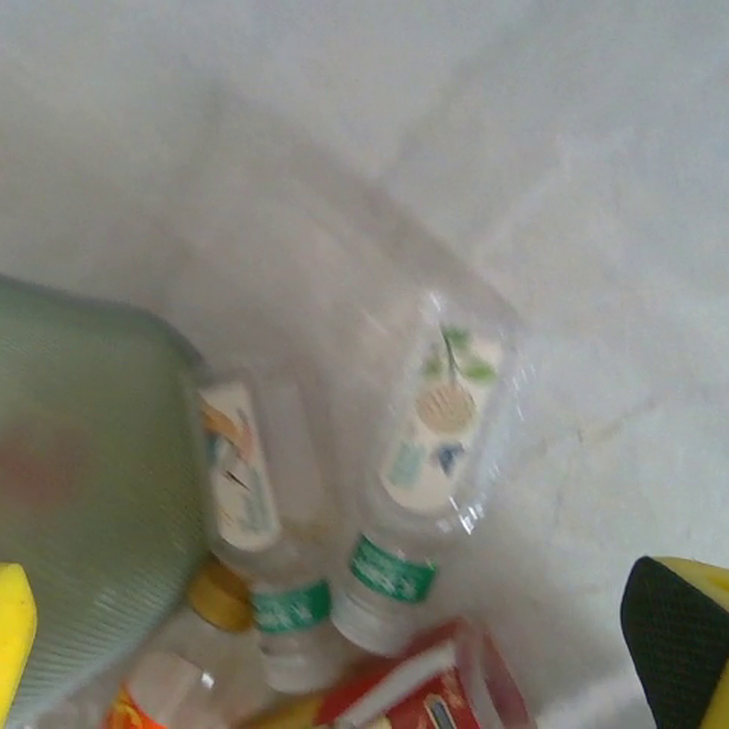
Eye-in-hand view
<question>Ignoring how they appear in the image, which is smaller: the green leaf label at (299,608) or the printed label at (249,524)?</question>
<answer>green leaf label</answer>
<question>In image coordinates, must the white-capped bottle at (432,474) move up or down to reach the green leaf label at (299,608)?</question>
<answer>down</answer>
<question>Relative to the green leaf label at (299,608), is the white-capped bottle on the left or the right in the image?</question>
<answer>right</answer>
<question>Is the gripper opening of 2 cm wide enough to fit around the white-capped bottle? (yes/no)</question>
<answer>no</answer>
<question>which direction does the printed label at (249,524) need to be dragged to reach the white-capped bottle, right or left?</question>
<answer>right</answer>
